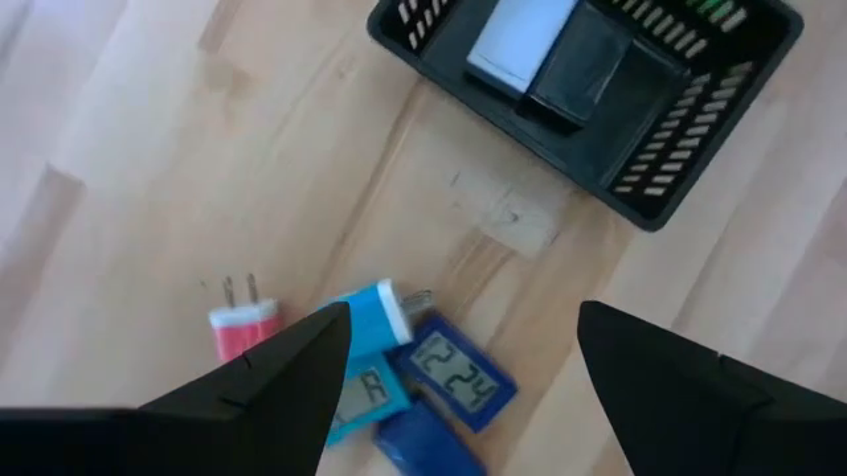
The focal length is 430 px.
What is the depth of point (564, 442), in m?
0.24
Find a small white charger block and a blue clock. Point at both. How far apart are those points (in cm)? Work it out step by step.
Small white charger block: at (519, 35), depth ≈ 21.6 cm
Blue clock: at (442, 358), depth ≈ 23.0 cm
Gap in the image plane ≈ 17.2 cm
Depth gap = 23.0 - 21.6 = 1.4 cm
Total distance = sqrt(gap in the image plane^2 + depth gap^2) = sqrt(17.2^2 + 1.4^2) = 17.3 cm
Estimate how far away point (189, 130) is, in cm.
23.5
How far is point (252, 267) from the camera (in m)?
0.24
